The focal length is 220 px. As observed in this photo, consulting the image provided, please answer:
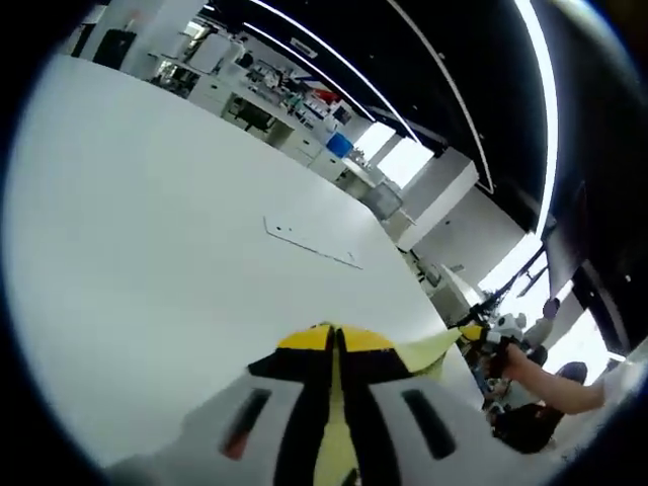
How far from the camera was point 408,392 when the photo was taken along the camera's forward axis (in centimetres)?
5.4

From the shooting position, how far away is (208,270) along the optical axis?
241 millimetres

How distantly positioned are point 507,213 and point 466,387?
510.9 cm

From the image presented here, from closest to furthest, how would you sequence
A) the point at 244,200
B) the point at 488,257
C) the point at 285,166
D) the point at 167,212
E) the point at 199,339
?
the point at 199,339
the point at 167,212
the point at 244,200
the point at 285,166
the point at 488,257

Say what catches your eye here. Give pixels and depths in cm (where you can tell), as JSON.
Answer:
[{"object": "big white table", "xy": [151, 233], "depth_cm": 20.2}, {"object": "yellow garment", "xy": [426, 348]}]

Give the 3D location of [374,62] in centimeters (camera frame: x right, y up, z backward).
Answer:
(86.1, 370.3, -334.8)

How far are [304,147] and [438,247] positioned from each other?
4050 millimetres

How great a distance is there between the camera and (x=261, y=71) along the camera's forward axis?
436.4 cm

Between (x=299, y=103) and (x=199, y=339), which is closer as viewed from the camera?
(x=199, y=339)

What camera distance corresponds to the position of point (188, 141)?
41.3cm

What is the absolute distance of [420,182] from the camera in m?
4.423

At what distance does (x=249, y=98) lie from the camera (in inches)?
71.07

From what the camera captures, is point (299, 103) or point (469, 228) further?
point (299, 103)

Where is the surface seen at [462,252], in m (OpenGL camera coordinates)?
(3.007, -0.378, -4.333)

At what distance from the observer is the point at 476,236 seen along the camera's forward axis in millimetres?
4216

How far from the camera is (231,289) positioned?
0.820ft

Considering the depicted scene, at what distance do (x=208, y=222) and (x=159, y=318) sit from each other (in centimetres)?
18.6

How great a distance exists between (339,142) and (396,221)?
6.412 ft
